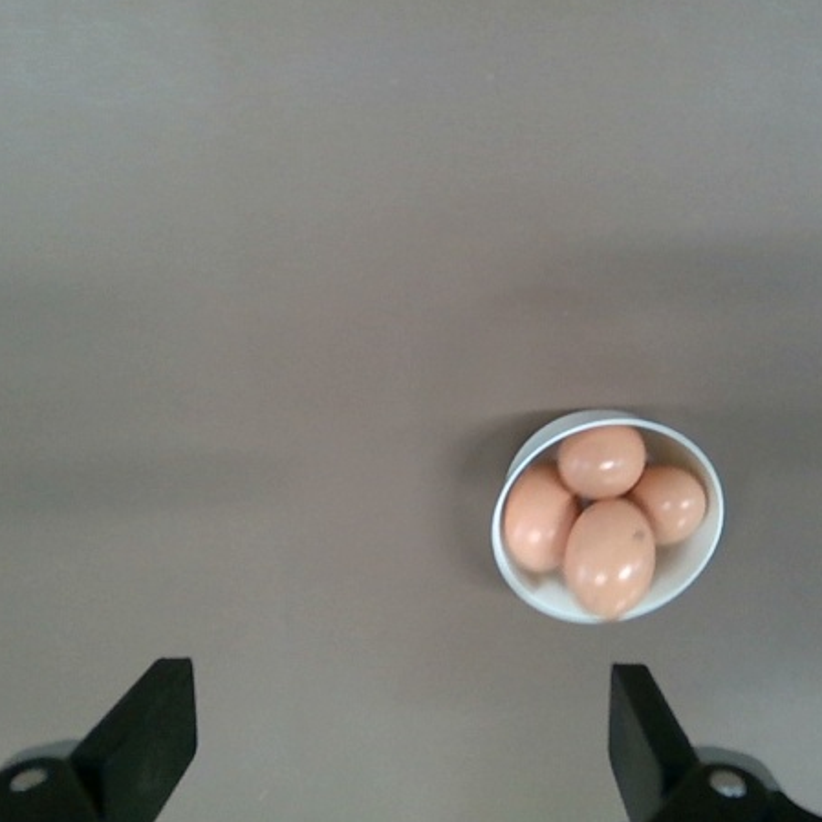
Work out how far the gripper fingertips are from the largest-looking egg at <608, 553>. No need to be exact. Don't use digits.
nineteen centimetres
